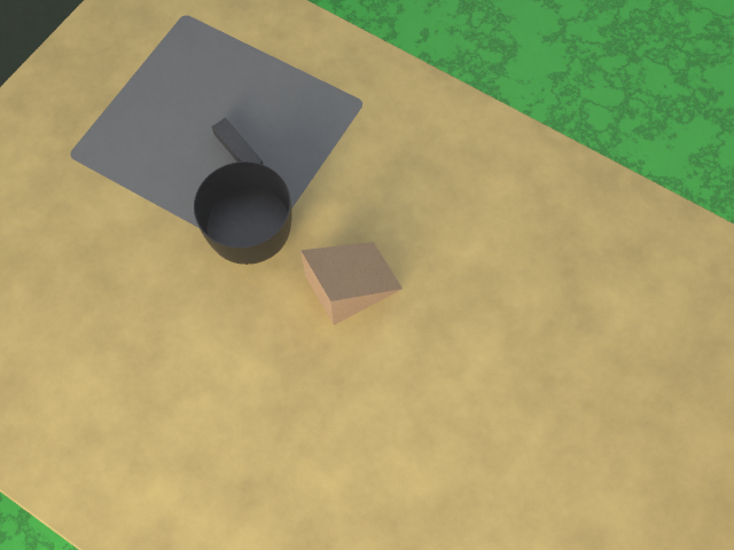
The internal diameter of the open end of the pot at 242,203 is 10 centimeters.
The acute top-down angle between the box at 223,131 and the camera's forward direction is 37 degrees.
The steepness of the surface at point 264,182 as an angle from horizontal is 83 degrees.
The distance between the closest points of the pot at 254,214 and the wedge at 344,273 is 4 centimeters.
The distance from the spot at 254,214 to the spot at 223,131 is 11 centimeters.
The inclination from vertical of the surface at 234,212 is 90 degrees.
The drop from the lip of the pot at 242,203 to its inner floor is 5 centimeters.
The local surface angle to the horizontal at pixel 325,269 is 39 degrees.
